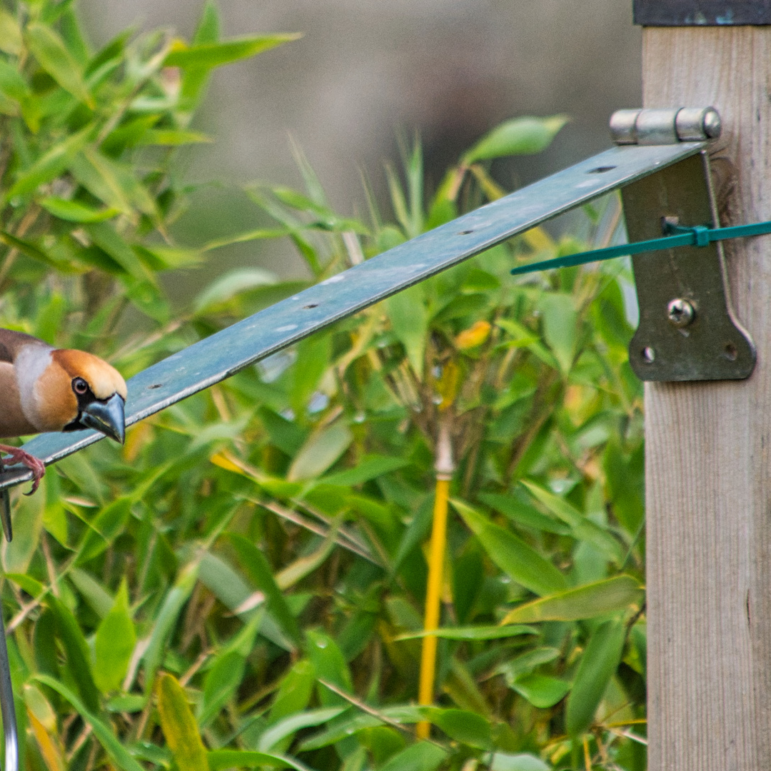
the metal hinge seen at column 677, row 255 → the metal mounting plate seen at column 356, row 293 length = 16.3 cm
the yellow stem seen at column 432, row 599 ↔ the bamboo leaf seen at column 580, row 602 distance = 9.3 cm
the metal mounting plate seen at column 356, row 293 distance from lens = 80.0 cm
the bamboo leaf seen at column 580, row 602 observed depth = 96.8 cm
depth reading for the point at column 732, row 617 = 86.4 cm
